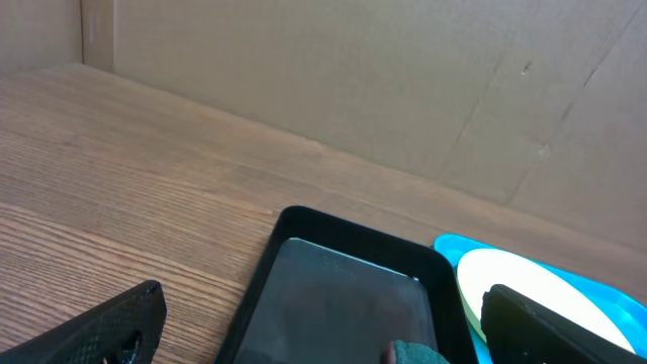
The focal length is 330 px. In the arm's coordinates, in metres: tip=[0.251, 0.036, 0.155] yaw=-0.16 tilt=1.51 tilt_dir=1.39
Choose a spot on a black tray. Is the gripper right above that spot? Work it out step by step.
Black tray: at (306, 223)
Spot straight below the gripper: below the picture
Error right in the picture ≈ 0.024 m
Error up in the picture ≈ 0.224 m
Picture right, in the arm's axes = (cos(yaw), sin(yaw)) = (cos(-0.16), sin(-0.16)) = (0.987, -0.159)
Picture up, in the arm's axes = (-sin(yaw), cos(yaw)) = (0.159, 0.987)
Move = error right * picture right + error up * picture up = 0.024 * (0.987, -0.159) + 0.224 * (0.159, 0.987) = (0.059, 0.217) m
New position = tip + move = (0.251, 0.036) + (0.059, 0.217) = (0.310, 0.253) m
Distance to move = sqrt(0.059^2 + 0.217^2) = 0.225 m
Lined up (within 0.02 m)? 0.225 >= 0.02, so no
